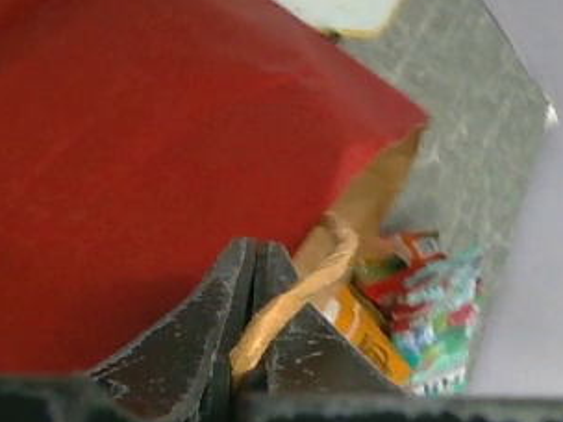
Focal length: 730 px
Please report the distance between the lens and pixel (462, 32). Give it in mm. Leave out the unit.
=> 816
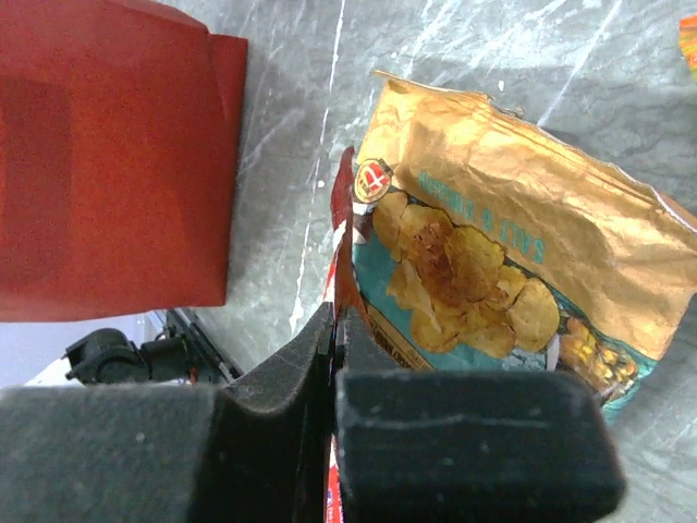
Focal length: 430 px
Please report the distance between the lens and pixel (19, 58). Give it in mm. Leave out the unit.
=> 307
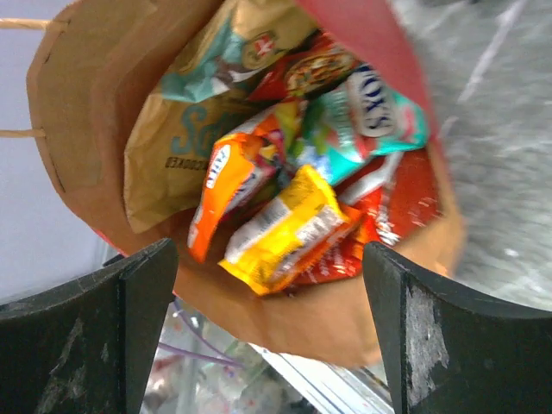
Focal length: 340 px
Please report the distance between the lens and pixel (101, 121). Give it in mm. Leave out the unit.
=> 266
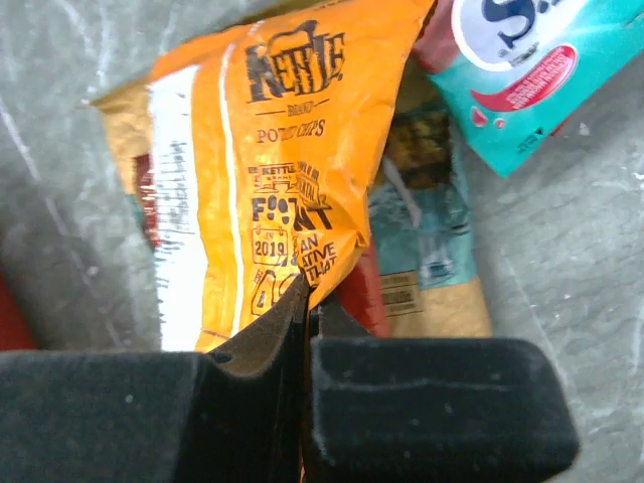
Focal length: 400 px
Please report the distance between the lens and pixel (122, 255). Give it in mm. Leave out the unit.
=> 287
